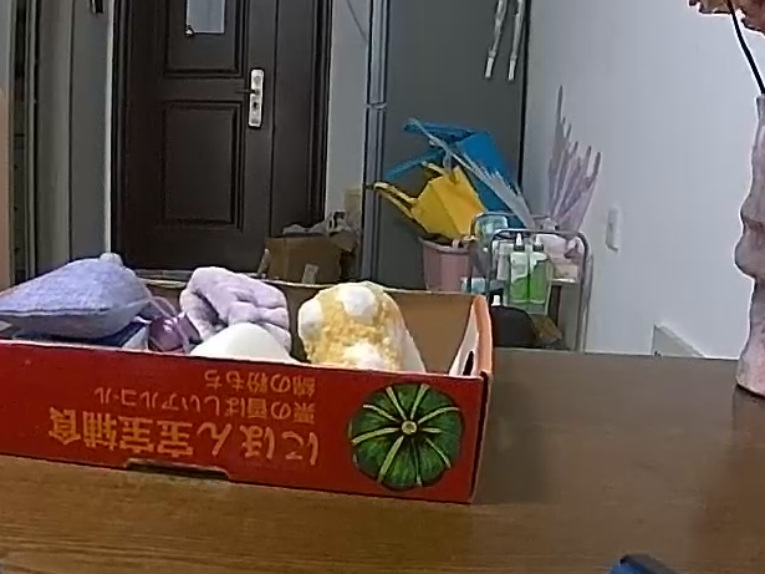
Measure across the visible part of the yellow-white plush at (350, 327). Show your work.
True size ≈ 6.4 cm
Endpoints: (296, 327), (406, 327)
Size in pixels = 406 - 296 = 110 px
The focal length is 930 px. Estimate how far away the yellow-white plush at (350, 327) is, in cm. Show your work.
Depth = focal length × true size / size in pixels = 930 × 6.4 / 110 = 54.1 cm
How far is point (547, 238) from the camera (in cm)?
214.9
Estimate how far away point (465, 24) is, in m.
3.04
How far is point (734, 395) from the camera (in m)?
0.68
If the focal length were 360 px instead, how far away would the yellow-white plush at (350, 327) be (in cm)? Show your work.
Depth = focal length × true size / size in pixels = 360 × 6.4 / 110 = 20.9 cm
